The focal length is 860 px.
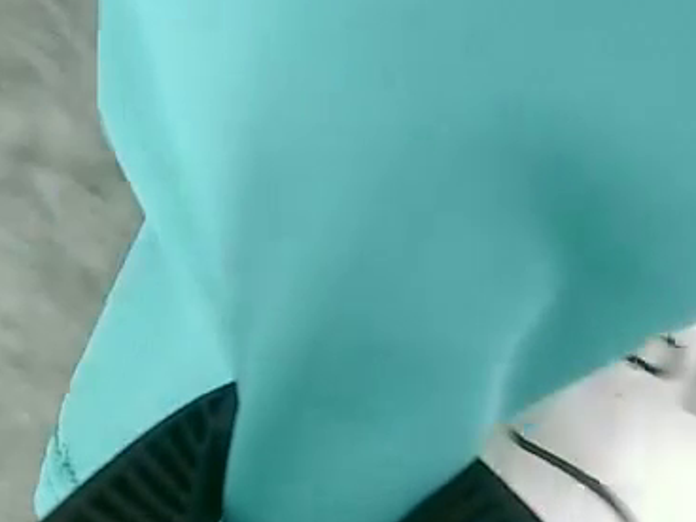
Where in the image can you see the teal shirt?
(456, 159)

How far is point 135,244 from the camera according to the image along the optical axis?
0.20 metres

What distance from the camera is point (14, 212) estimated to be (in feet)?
0.67

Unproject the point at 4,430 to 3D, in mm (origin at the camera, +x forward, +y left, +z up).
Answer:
(231, 93, -46)

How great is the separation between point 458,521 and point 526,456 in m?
0.10

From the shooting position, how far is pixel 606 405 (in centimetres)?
18.3

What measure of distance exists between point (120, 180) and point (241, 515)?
0.356 feet

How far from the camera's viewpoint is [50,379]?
224 millimetres

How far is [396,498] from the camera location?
112mm

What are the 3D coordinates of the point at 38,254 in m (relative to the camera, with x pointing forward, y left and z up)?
(0.209, 0.076, 0.002)

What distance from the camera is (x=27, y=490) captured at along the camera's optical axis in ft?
0.79

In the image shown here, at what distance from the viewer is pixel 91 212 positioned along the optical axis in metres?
0.20

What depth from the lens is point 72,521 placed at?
0.312 ft
